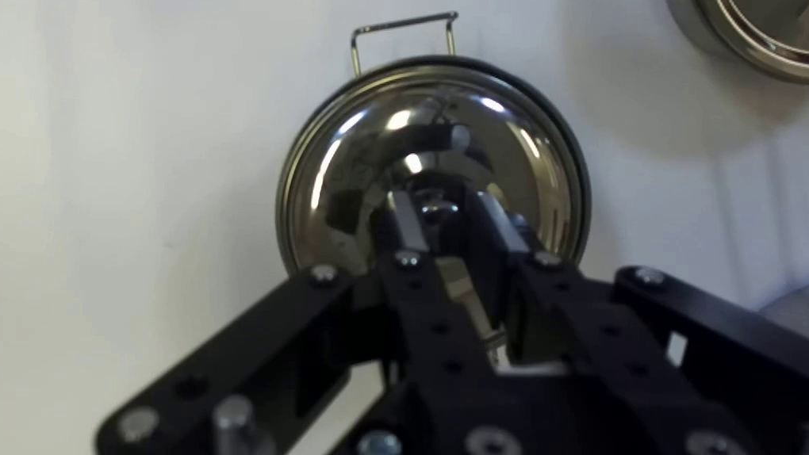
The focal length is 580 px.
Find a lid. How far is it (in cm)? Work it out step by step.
Position in the image: (440, 115)
Edges: (283, 170), (580, 155)
Apparent size = √((580 - 283)² + (170 - 155)²) = 297 px
Actual size ≈ 9.3 cm
Distance from the camera = focal length × actual size / apparent size = 580 × 9.3 / 297 = 18.2 cm
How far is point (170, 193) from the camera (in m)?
0.222
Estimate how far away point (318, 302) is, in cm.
11.1
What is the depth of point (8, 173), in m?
0.221
